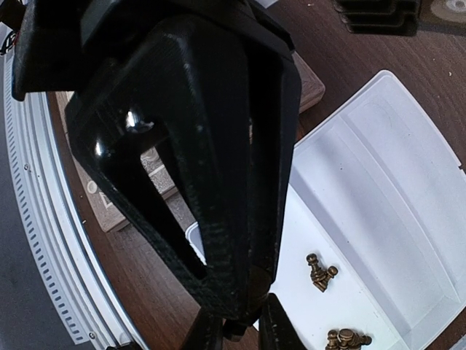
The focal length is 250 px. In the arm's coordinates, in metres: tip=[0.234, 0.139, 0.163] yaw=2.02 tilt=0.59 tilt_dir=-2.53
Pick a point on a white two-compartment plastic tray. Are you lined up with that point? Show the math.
White two-compartment plastic tray: pixel (376, 200)
Going straight down, the gripper lands at: (240, 305)
Error right in the image ≈ 0.129 m
Error up in the image ≈ 0.047 m
Image right, in the arm's axes = (cos(yaw), sin(yaw)) = (cos(2.02), sin(2.02)) = (-0.434, 0.901)
Image up, in the arm's axes = (-sin(yaw), cos(yaw)) = (-0.901, -0.434)
Move = error right · image right + error up · image up = 0.129 · (-0.434, 0.901) + 0.047 · (-0.901, -0.434) = (-0.098, 0.096) m
Goal = tip + move = (0.234, 0.139) + (-0.098, 0.096) = (0.136, 0.235) m
Length of the move = √((-0.098)² + 0.096²) = 0.137 m
Lined up (within 0.02 m)? 0.137 ≥ 0.02, so no
